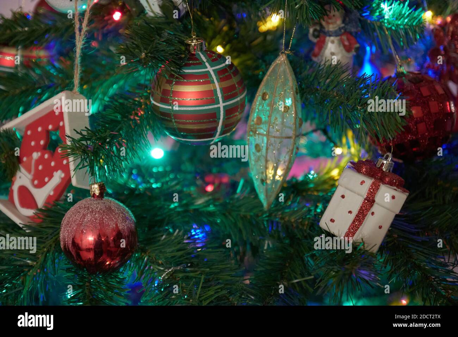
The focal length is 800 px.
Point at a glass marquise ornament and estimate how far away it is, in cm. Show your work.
Pixel: (274, 129)
Endpoints: (266, 209), (282, 52)
Size in pixels = √((282 - 266)² + (209 - 52)²) = 158 px
Real size ≈ 13.3 cm
Distance from the camera = focal length × real size / size in pixels = 800 × 13.3 / 158 = 67.3 cm
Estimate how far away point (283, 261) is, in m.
0.72
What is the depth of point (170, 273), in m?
0.69
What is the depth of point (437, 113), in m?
0.70
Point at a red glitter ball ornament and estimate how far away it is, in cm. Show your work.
Pixel: (98, 233)
Endpoints: (95, 183), (100, 271)
Size in pixels = √((100 - 95)² + (271 - 183)²) = 88 px
Real size ≈ 7.4 cm
Distance from the camera = focal length × real size / size in pixels = 800 × 7.4 / 88 = 67.3 cm
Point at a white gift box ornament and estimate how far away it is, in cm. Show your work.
Pixel: (365, 201)
Endpoints: (345, 236), (390, 153)
Size in pixels = √((390 - 345)² + (236 - 153)²) = 94 px
Real size ≈ 8.2 cm
Distance from the camera = focal length × real size / size in pixels = 800 × 8.2 / 94 = 69.8 cm
